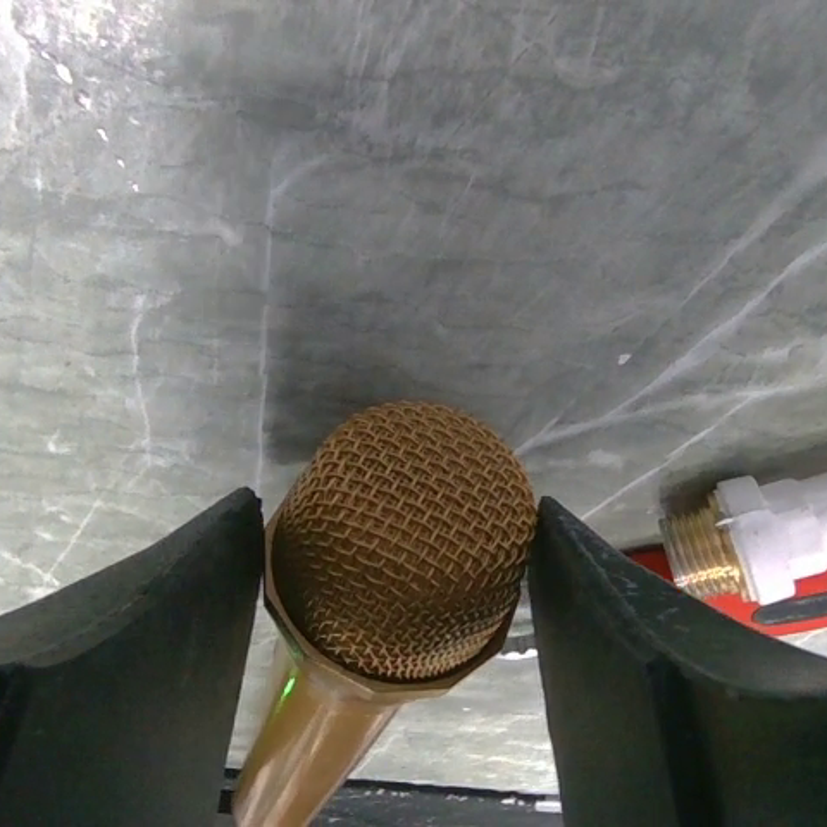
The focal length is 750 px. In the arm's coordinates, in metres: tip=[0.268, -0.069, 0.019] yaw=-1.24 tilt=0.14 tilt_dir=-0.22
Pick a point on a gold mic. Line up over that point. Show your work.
Gold mic: pixel (400, 529)
Going straight down, the gripper lands at: (396, 505)
Error right in the image: about 0.000 m
Error up in the image: about 0.018 m, ignoring height (the point only appears below the landing spot because of the viewpoint)
Image right, in the arm's axes = (cos(yaw), sin(yaw)) = (cos(-1.24), sin(-1.24)) = (0.325, -0.946)
Image up, in the arm's axes = (-sin(yaw), cos(yaw)) = (0.946, 0.325)
Move = error right * image right + error up * image up = 0.000 * (0.325, -0.946) + 0.018 * (0.946, 0.325) = (0.017, 0.006) m
Target = tip + move = (0.268, -0.069) + (0.017, 0.006) = (0.285, -0.063) m
Distance to move = sqrt(0.017^2 + 0.006^2) = 0.018 m
Already lined up (within 0.02 m)? 0.018 < 0.02, so yes
